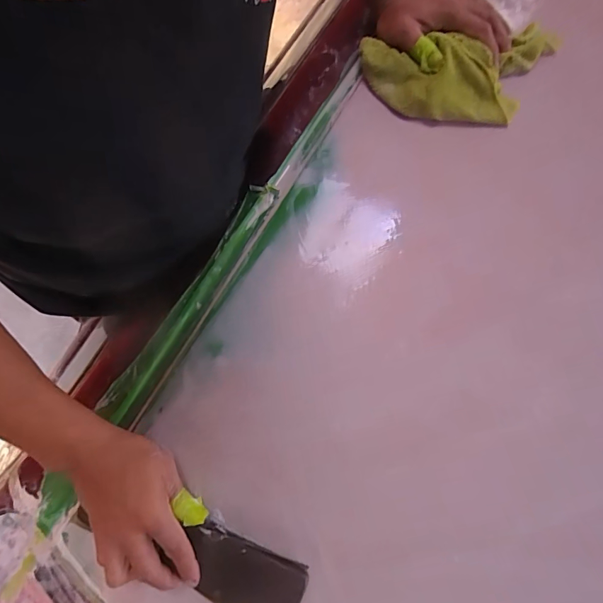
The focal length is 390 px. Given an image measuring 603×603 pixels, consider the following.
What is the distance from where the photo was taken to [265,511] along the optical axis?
0.390 metres

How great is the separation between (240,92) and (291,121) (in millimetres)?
93

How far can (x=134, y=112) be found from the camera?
36.3 centimetres

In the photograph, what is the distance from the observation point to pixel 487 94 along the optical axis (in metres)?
0.430

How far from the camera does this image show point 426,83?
428 mm

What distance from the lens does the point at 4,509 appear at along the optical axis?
0.440 meters

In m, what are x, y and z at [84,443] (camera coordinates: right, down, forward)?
(-0.185, 0.121, 0.336)

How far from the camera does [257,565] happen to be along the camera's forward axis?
0.362m

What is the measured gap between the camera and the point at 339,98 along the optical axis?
0.470 meters

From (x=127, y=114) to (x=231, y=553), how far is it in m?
0.413

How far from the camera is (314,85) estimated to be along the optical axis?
0.475 m

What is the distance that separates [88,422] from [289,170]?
0.326 m

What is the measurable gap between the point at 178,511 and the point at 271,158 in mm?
377

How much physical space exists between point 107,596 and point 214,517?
5.36 inches

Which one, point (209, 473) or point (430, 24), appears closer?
point (209, 473)

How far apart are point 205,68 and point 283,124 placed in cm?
11.9

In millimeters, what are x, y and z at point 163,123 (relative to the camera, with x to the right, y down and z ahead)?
(-132, -170, 378)

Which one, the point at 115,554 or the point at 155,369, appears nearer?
the point at 115,554

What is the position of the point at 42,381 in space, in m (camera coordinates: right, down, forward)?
(-0.222, 0.069, 0.338)

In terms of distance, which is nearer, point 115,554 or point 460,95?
point 115,554

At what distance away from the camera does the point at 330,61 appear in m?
0.481
